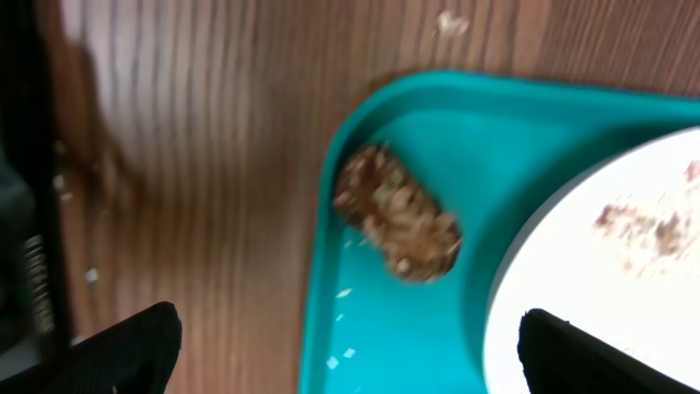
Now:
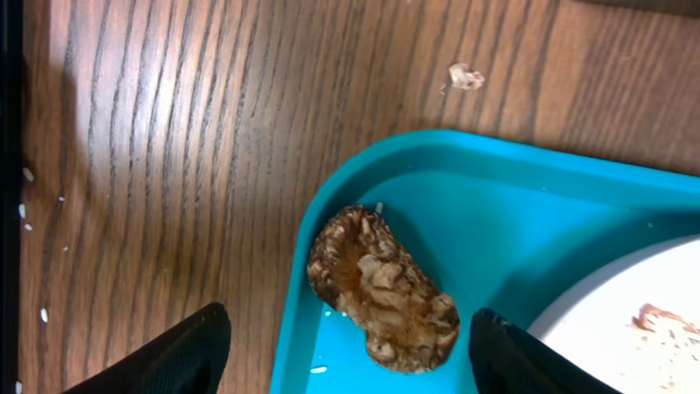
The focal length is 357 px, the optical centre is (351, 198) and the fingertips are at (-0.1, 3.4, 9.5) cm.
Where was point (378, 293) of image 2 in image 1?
[395, 215]
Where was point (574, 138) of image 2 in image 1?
[547, 68]
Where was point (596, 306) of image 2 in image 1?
[567, 211]
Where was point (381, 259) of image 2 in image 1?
[394, 187]
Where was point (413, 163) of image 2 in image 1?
[412, 104]
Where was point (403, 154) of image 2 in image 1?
[402, 97]
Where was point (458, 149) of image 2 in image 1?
[450, 88]
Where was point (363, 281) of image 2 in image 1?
[381, 206]
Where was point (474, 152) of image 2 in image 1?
[463, 90]
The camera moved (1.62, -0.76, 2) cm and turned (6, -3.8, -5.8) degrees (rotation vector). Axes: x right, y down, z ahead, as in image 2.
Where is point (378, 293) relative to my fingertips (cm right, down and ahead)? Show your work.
Match in image 1: (395, 215)
Lens distortion: small
With the camera's turn undone = (395, 215) rotated by (-6, 3.8, 5.8) degrees = (416, 259)
Disparity in x = 416 − 378 = 38 px
Pixels from centre = 416 − 351 = 65 px
Depth = (focal length × move right − pixels from centre × move ahead) / disparity = (357 × 1.62 − 65 × 2) / 38 = (578.34 − 130) / 38 = 448.34 / 38 = 11.8 cm
Right of the camera = (x − centre x) × depth / focal length = (378 − 351) × 11.8 / 357 = 0.9 cm
Down from the camera = (y − centre y) × depth / focal length = (293 − 198) × 11.8 / 357 = 3.1 cm
From the fingertips = (right, down, depth) − fingertips = (0.9, 3.1, 11.8) − (-0.1, 3.4, 9.5) = (1.0, -0.3, 2.3) cm
Between the fingers? no
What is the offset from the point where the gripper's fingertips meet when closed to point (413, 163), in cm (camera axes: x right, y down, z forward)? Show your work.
Match in image 1: (412, 104)
Lens distortion: small
With the camera's turn undone = (412, 104) rotated by (-6, 3.8, 5.8) degrees = (442, 150)
Disparity in x = 442 − 413 = 29 px
Pixels from centre = 442 − 351 = 91 px
Depth = (focal length × move right − pixels from centre × move ahead) / disparity = (357 × 1.62 − 91 × 2) / 29 = (578.34 − 182) / 29 = 396.34 / 29 = 13.7 cm
Right of the camera = (x − centre x) × depth / focal length = (413 − 351) × 13.7 / 357 = 2.4 cm
Down from the camera = (y − centre y) × depth / focal length = (163 − 198) × 13.7 / 357 = -1.3 cm
From the fingertips = (right, down, depth) − fingertips = (2.4, -1.3, 13.7) − (-0.1, 3.4, 9.5) = (2.5, -4.7, 4.2) cm
Between the fingers? no
